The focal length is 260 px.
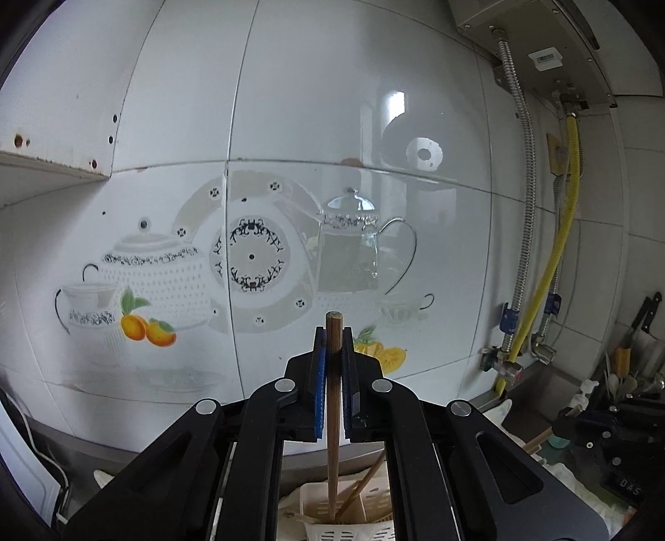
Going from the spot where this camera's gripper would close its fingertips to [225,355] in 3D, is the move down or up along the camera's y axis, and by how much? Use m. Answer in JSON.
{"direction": "down", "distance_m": 0.052}

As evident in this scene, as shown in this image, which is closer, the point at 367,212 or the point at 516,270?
the point at 367,212

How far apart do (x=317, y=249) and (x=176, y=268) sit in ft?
0.442

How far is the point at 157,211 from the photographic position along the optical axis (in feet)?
0.609

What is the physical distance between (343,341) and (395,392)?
4.2 centimetres

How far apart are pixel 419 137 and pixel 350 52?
127mm

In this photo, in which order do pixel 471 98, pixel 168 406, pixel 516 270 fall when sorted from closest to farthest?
1. pixel 168 406
2. pixel 471 98
3. pixel 516 270

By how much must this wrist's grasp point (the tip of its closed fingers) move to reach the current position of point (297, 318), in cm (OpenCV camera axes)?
(-3.6, 1.4, 11.7)

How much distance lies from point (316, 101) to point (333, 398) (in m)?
0.245

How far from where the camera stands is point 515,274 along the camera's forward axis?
351mm

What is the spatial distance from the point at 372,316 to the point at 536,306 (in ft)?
1.018

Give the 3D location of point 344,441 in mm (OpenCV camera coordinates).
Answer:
(14, 246, 305)

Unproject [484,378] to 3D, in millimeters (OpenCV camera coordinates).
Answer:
(276, 201, 383)

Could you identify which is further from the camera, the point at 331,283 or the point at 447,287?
the point at 447,287

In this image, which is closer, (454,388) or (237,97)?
(237,97)

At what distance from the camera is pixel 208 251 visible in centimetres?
20.9

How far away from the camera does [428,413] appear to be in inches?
2.79

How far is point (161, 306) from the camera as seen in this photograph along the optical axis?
202mm

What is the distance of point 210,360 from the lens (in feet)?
0.745

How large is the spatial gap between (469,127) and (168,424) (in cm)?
54.3

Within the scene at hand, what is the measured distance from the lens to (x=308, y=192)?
227 mm

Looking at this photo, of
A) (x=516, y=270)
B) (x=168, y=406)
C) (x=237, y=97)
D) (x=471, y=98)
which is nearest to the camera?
(x=237, y=97)

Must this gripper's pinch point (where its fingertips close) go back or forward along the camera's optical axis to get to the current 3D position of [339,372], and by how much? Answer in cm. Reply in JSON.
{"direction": "back", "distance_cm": 2.1}

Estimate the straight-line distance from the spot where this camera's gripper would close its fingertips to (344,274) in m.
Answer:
0.127

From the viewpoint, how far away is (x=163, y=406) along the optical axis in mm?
217

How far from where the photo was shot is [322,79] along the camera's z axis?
0.207 meters

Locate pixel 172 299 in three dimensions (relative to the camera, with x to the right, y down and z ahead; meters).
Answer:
(-0.152, 0.028, 0.204)
